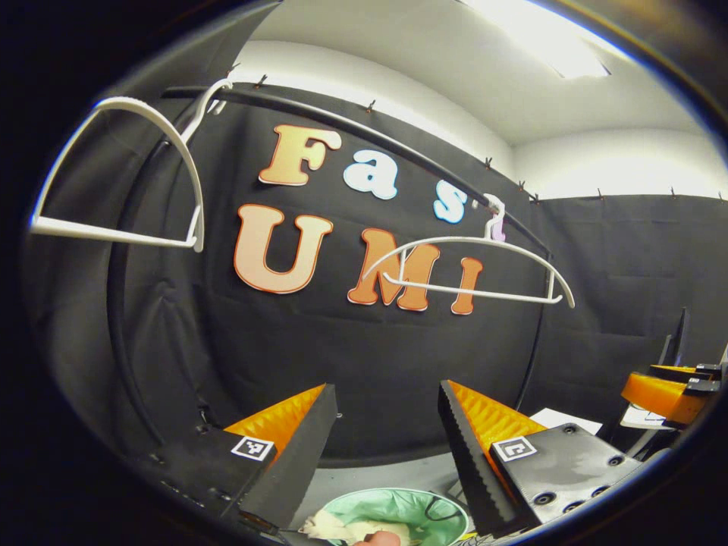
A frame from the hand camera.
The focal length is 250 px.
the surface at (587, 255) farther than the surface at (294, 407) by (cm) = 83
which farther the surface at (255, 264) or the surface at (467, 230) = surface at (467, 230)
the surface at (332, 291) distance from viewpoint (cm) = 84
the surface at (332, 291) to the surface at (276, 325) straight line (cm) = 24
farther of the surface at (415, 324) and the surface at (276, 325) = surface at (415, 324)
